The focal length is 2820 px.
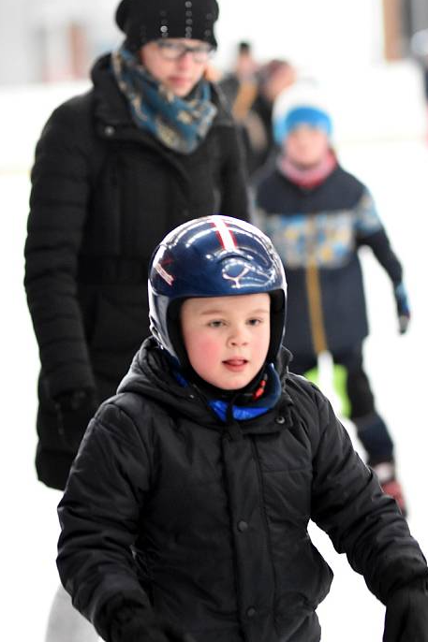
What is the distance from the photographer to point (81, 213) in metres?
5.41

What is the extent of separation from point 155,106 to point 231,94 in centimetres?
1670

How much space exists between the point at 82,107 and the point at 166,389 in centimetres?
190

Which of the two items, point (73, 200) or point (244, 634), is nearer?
point (244, 634)

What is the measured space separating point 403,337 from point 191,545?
1034cm

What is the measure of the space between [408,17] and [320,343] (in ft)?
95.8

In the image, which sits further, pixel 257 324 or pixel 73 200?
pixel 73 200

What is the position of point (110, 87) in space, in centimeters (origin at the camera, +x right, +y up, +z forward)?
(-20, 46, 559)

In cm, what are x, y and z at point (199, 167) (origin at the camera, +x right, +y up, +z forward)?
(-3, 31, 565)

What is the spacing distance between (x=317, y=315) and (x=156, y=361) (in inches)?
187

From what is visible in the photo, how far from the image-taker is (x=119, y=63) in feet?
18.6

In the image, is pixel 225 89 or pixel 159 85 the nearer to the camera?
pixel 159 85

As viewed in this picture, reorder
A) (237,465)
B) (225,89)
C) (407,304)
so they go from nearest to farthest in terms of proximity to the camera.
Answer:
(237,465)
(407,304)
(225,89)

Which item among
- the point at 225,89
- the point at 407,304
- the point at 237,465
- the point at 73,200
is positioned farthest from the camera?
the point at 225,89

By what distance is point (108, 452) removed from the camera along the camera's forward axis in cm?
357

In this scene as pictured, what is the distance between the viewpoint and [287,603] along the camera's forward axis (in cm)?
368

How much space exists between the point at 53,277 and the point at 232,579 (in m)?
1.82

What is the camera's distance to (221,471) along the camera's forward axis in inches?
142

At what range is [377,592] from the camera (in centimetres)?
356

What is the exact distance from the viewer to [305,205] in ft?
28.6

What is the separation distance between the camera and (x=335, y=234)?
28.2ft

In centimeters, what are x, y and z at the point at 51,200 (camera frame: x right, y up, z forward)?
(-31, 23, 538)

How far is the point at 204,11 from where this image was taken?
560cm
